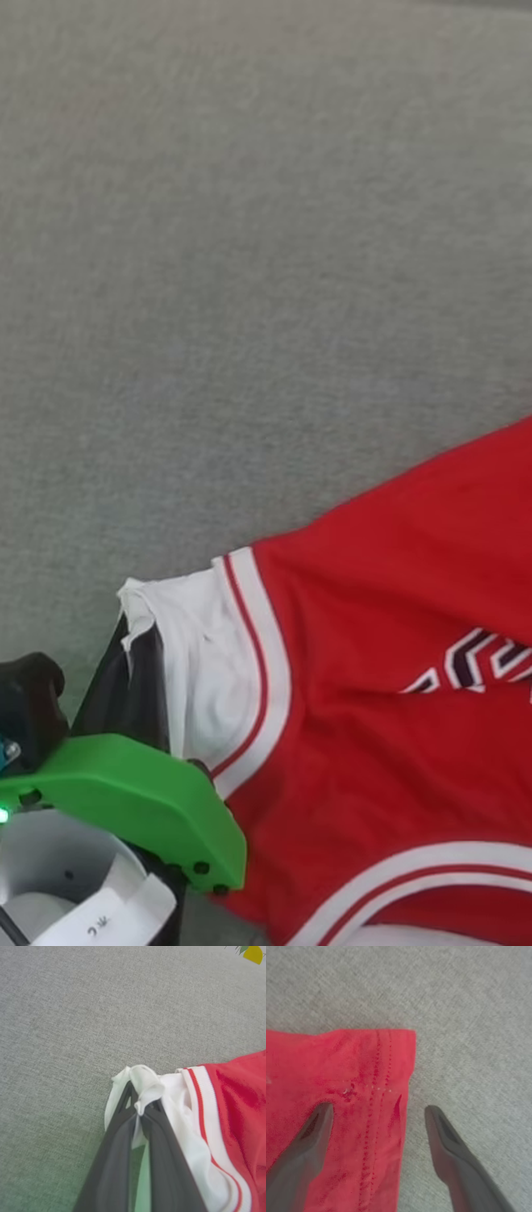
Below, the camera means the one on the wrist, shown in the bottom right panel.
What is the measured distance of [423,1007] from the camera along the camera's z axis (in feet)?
0.401

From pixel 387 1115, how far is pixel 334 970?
71 millimetres

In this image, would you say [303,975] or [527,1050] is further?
[527,1050]

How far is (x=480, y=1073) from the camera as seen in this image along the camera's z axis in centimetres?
13.3

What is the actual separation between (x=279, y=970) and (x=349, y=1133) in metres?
0.078

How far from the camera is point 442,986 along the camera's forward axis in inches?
5.00

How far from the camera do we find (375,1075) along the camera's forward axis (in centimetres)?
10.3

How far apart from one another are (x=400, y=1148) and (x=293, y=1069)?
0.060m

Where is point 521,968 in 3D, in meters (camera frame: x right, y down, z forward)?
(0.072, -0.065, 0.148)

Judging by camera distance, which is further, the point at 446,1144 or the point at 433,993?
the point at 433,993

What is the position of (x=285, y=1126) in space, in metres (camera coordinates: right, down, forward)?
(-0.047, 0.020, 0.093)

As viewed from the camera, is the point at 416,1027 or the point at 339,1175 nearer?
the point at 339,1175

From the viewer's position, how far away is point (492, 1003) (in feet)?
0.453

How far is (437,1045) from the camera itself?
0.408 ft

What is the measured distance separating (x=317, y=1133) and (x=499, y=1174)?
0.347ft

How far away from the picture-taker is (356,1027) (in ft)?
0.360

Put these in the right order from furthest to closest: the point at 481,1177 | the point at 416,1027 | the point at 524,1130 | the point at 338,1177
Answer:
the point at 524,1130
the point at 416,1027
the point at 338,1177
the point at 481,1177

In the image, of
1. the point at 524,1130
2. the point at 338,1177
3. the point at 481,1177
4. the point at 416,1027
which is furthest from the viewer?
the point at 524,1130

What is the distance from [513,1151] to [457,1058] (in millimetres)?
63

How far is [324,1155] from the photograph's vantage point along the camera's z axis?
3.35 inches

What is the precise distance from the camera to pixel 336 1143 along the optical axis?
0.100 m

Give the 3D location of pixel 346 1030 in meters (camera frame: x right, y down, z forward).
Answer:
(-0.023, -0.021, 0.102)

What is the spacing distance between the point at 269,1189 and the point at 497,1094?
0.120 m
